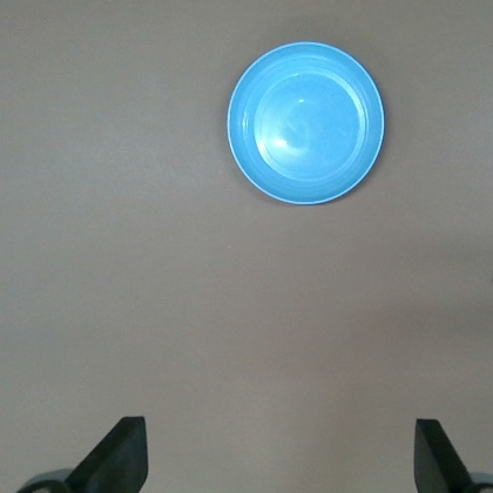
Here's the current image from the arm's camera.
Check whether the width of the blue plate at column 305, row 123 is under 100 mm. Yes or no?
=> no
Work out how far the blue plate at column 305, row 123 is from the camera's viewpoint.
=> 595 mm
